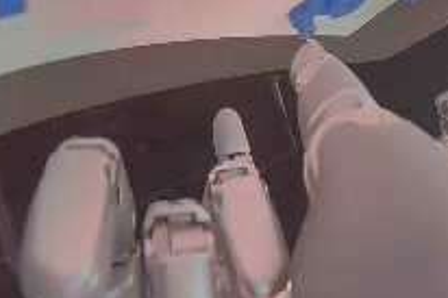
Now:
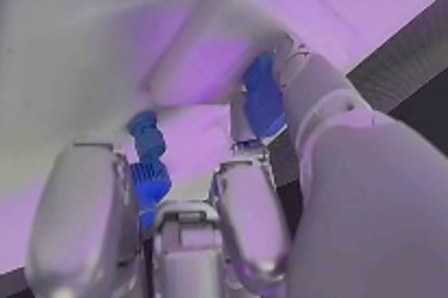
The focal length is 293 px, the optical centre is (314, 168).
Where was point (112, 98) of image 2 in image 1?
out of view
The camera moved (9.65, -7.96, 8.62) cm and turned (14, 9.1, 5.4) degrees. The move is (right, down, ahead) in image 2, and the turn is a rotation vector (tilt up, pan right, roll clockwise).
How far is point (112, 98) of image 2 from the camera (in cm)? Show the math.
Match in image 1: out of view, so can't triangulate
Depth by eye ≈ 9.5 cm
